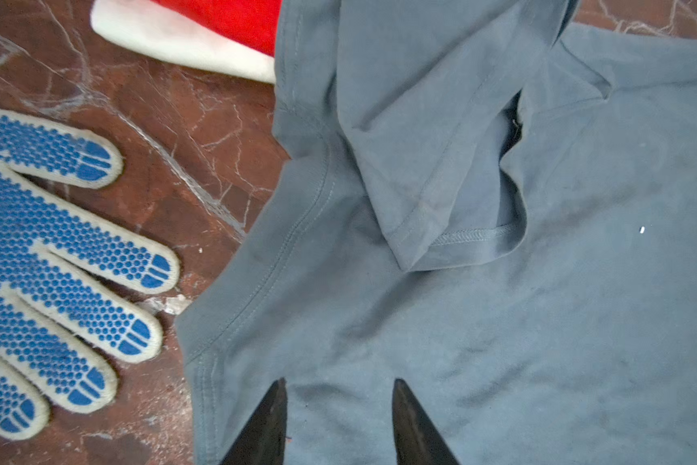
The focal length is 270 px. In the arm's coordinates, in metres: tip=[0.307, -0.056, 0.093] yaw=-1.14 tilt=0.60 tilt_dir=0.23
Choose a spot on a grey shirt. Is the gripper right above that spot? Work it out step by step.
Grey shirt: pixel (498, 336)
Going straight down, the gripper lands at: (317, 342)
Error right in the image ≈ 0.127 m
Error up in the image ≈ 0.000 m
Image right, in the arm's axes = (cos(yaw), sin(yaw)) = (cos(-1.14), sin(-1.14)) = (0.418, -0.909)
Image up, in the arm's axes = (-sin(yaw), cos(yaw)) = (0.909, 0.418)
Move = error right · image right + error up · image up = 0.127 · (0.418, -0.909) + 0.000 · (0.909, 0.418) = (0.053, -0.115) m
New position = tip + move = (0.307, -0.056) + (0.053, -0.115) = (0.360, -0.171) m
Distance to move = √(0.053² + (-0.115)²) = 0.127 m
Lined up (within 0.02 m)? 0.127 ≥ 0.02, so no
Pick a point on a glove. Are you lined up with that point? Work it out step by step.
Glove: pixel (35, 269)
Going straight down, the gripper lands at: (317, 342)
Error right in the image ≈ -0.163 m
Error up in the image ≈ 0.043 m
Image right, in the arm's axes = (cos(yaw), sin(yaw)) = (cos(-1.14), sin(-1.14)) = (0.418, -0.909)
Image up, in the arm's axes = (-sin(yaw), cos(yaw)) = (0.909, 0.418)
Move = error right · image right + error up · image up = -0.163 · (0.418, -0.909) + 0.043 · (0.909, 0.418) = (-0.029, 0.166) m
New position = tip + move = (0.307, -0.056) + (-0.029, 0.166) = (0.278, 0.110) m
Distance to move = √((-0.029)² + 0.166²) = 0.169 m
Lined up (within 0.02 m)? 0.169 ≥ 0.02, so no
